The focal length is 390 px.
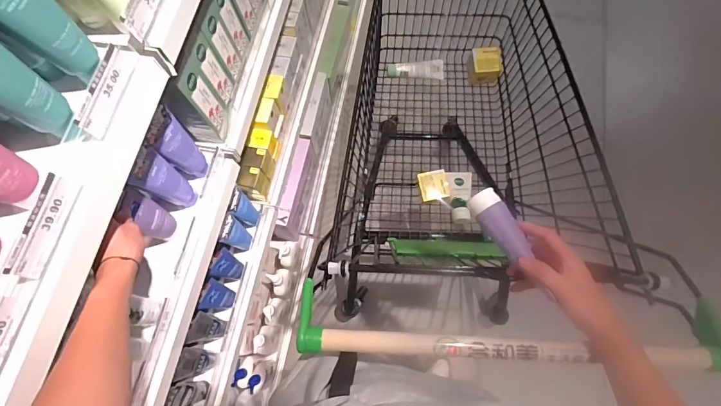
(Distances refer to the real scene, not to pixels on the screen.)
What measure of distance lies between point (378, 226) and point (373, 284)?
1.159 ft

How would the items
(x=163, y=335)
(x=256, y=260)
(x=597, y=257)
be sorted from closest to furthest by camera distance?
(x=163, y=335) → (x=597, y=257) → (x=256, y=260)

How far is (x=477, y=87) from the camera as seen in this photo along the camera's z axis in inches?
42.48

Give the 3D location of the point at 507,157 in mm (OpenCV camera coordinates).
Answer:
(397, -124, 1039)

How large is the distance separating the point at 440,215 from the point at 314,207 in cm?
44.2

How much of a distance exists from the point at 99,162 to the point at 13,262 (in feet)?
0.408

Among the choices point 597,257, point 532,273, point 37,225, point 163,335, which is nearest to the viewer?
point 37,225

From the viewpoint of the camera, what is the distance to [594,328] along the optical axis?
43.5cm

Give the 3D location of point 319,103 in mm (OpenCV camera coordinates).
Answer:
(-127, -310, 1205)

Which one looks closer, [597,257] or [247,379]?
[597,257]

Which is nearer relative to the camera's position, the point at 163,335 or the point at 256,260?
the point at 163,335

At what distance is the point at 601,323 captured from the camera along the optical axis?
43.2 centimetres

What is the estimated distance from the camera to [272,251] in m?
1.187

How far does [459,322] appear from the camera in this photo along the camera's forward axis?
4.091ft

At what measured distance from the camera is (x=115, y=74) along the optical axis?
1.411ft

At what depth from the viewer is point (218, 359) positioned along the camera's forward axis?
2.793 feet

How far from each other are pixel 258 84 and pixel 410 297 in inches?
33.06

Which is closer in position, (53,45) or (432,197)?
(53,45)

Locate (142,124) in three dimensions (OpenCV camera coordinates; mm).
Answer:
(-261, -94, 462)

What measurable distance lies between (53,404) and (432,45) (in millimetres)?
1072

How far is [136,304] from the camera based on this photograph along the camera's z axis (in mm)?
555

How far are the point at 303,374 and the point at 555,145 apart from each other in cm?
67.7

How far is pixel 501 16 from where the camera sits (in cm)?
98.9
